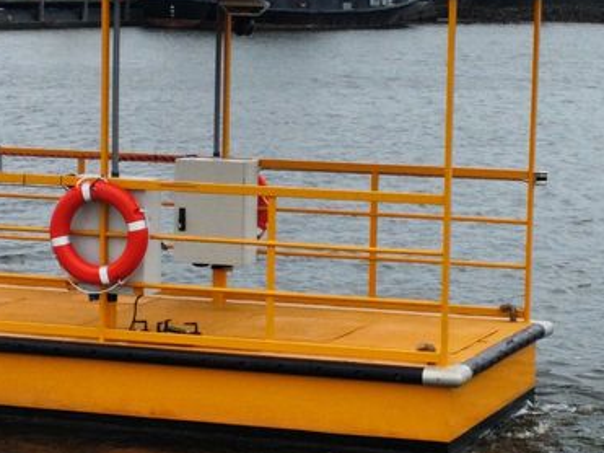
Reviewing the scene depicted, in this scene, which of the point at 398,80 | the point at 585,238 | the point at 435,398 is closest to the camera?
the point at 435,398

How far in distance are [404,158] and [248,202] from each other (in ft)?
72.4

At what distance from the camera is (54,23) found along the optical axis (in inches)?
2862

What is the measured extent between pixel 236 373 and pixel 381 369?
36.0 inches

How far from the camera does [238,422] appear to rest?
11.7 metres

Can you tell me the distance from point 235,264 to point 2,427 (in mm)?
1823

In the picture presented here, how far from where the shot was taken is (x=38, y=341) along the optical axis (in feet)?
39.1

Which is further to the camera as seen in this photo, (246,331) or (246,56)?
(246,56)

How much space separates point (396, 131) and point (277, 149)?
5.41 metres

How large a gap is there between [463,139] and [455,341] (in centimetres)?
2776

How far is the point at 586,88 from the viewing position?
5415 centimetres

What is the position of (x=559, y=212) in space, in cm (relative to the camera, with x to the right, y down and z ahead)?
(356, -19, 2639)

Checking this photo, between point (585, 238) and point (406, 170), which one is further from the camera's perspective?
point (585, 238)

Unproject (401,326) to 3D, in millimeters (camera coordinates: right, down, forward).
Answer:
(652, 657, 12519)

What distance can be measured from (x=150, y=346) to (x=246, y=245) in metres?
0.86

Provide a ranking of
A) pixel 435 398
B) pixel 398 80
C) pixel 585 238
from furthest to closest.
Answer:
1. pixel 398 80
2. pixel 585 238
3. pixel 435 398

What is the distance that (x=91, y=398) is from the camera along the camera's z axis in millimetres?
11909

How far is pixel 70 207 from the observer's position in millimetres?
11832

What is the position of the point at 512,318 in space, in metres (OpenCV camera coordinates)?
(1.44, 0.63, 13.05)

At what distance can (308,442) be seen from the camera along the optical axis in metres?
11.6

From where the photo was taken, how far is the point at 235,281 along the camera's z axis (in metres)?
15.6

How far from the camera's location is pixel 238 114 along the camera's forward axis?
4295 cm

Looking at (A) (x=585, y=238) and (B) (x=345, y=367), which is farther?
(A) (x=585, y=238)
